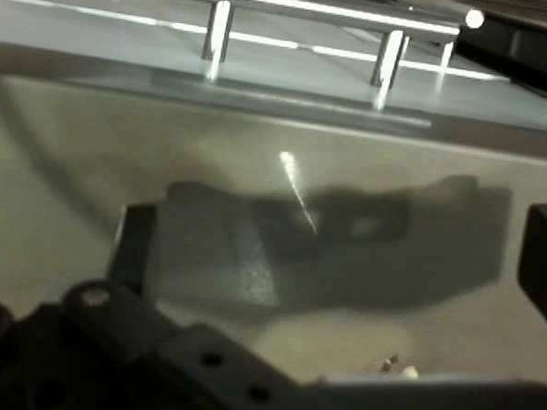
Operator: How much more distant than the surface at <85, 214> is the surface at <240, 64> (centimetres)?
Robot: It's 12.4cm farther away.
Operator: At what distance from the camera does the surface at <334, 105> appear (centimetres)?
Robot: Looks like 19.4cm.
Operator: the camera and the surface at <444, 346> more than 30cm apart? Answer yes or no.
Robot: no
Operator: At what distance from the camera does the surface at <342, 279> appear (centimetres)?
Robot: 19.7cm or so.
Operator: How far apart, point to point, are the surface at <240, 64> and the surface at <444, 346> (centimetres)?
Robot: The distance is about 15.3cm.
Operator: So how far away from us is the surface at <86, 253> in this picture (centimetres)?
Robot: That's 18.1cm.
